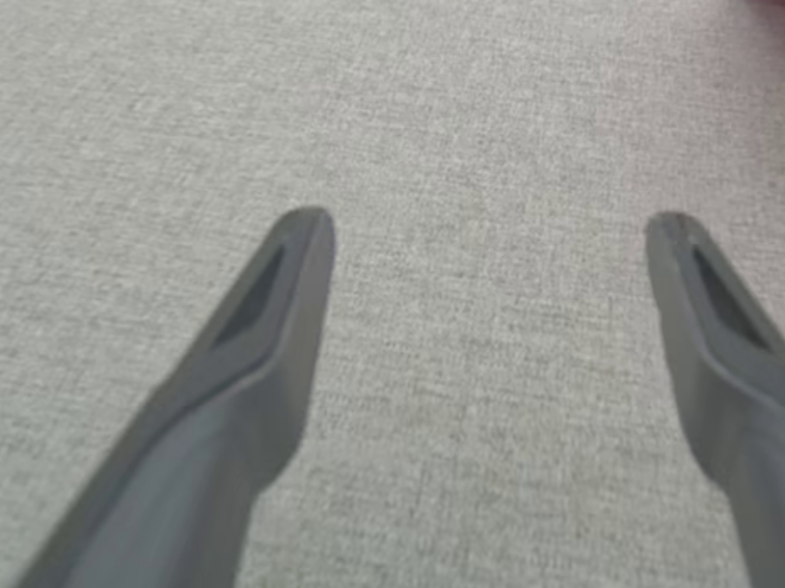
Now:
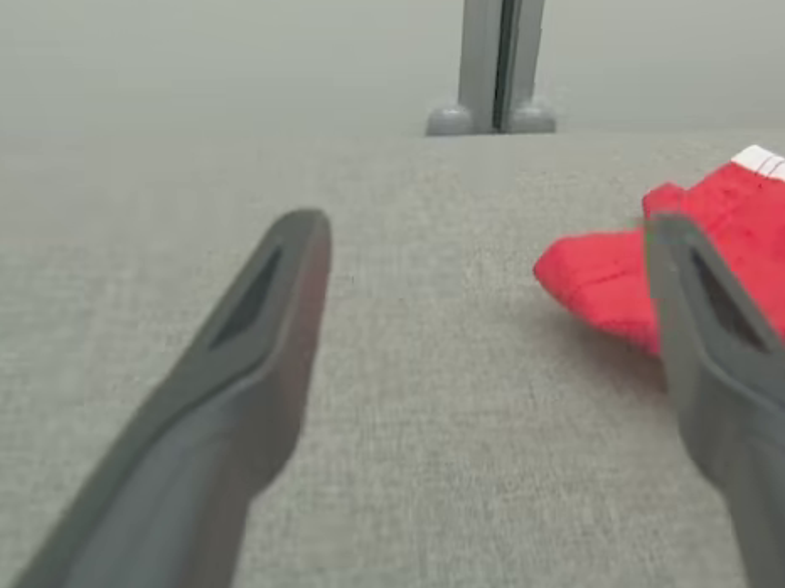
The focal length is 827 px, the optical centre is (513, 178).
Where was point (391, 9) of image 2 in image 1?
out of view
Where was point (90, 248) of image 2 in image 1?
out of view
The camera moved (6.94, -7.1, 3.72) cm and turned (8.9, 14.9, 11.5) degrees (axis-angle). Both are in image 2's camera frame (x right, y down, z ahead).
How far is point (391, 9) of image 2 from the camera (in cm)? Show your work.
Same point in image 1: out of view, so can't triangulate
Depth ≈ 62.3 cm
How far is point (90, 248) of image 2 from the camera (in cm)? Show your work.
Same point in image 1: out of view, so can't triangulate
Depth ≈ 28.9 cm
